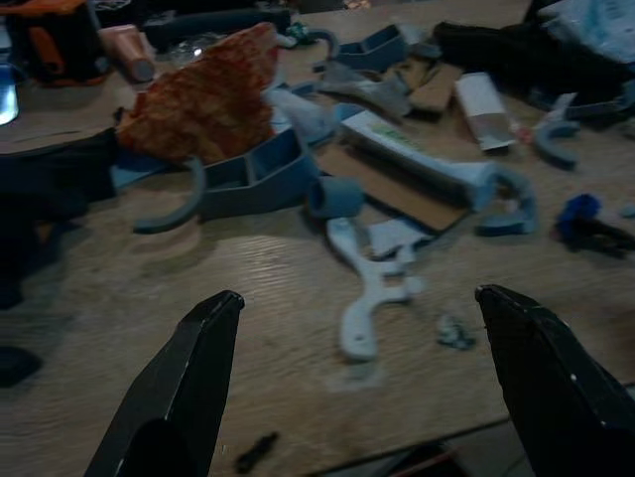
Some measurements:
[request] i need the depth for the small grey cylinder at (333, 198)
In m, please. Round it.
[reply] 0.28 m.
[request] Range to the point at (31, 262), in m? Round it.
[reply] 0.28 m.
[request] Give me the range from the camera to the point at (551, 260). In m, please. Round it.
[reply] 0.27 m.
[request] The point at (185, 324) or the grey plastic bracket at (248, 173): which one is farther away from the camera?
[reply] The grey plastic bracket at (248, 173).
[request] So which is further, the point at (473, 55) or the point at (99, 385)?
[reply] The point at (473, 55).
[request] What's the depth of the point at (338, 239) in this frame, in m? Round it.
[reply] 0.27 m.
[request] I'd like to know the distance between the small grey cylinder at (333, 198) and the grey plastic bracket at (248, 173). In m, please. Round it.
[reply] 0.08 m.
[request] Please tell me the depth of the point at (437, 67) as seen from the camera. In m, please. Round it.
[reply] 0.48 m.
